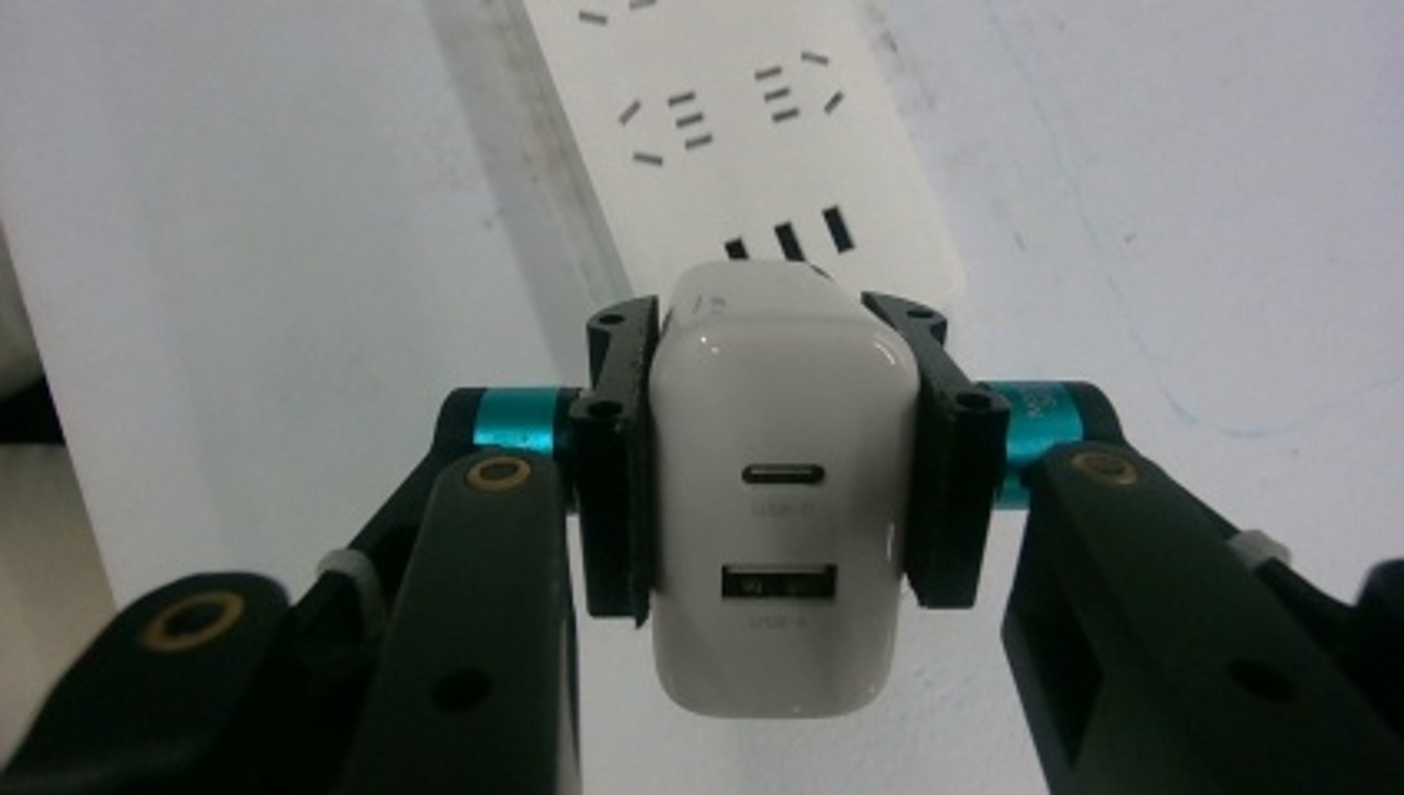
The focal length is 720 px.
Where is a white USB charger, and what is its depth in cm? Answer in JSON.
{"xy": [779, 498], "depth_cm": 9.3}
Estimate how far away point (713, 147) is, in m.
0.190
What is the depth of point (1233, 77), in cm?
24.9
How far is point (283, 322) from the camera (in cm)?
19.9
